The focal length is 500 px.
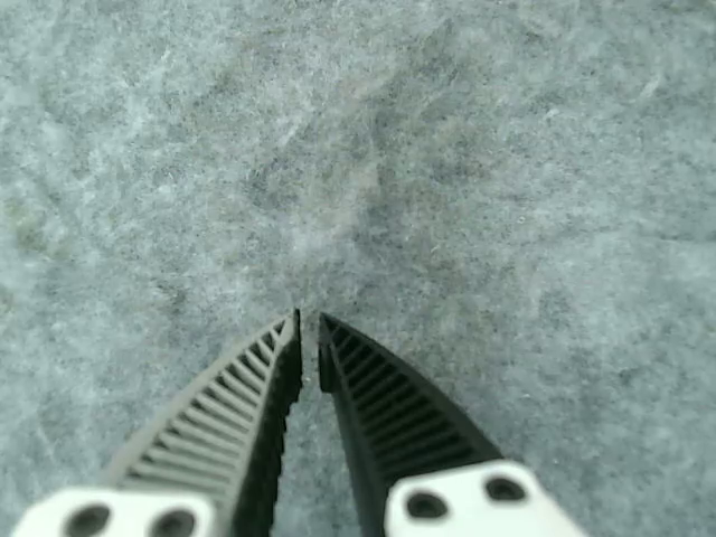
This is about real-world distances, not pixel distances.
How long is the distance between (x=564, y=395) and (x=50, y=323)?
14.2cm

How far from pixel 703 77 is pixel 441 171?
0.089 metres

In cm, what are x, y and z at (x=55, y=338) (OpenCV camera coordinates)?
(-8.3, 1.8, 14.0)

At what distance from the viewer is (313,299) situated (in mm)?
142

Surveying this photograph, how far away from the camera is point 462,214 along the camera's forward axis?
0.483 feet

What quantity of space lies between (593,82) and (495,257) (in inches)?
2.54

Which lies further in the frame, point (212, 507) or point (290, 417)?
point (290, 417)

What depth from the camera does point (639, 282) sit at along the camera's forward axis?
0.471 feet

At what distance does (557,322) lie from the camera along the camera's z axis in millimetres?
141

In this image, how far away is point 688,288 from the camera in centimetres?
14.3

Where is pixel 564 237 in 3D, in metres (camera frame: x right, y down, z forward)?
(0.060, -0.010, 0.146)

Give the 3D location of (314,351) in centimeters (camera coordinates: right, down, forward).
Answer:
(-1.1, 2.2, 14.0)

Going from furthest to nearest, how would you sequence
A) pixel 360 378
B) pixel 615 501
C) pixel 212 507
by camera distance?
pixel 615 501, pixel 360 378, pixel 212 507

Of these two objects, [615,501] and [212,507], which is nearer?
[212,507]

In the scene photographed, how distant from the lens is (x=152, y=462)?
3.39 inches

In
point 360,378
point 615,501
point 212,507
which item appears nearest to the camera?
point 212,507

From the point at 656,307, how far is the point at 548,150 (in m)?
0.054

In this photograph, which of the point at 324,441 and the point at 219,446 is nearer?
the point at 219,446

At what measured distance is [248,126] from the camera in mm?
152

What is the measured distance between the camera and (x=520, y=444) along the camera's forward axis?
0.135 m

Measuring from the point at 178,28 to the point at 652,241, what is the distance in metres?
0.157

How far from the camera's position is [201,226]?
146mm

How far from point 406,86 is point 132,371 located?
4.52 inches
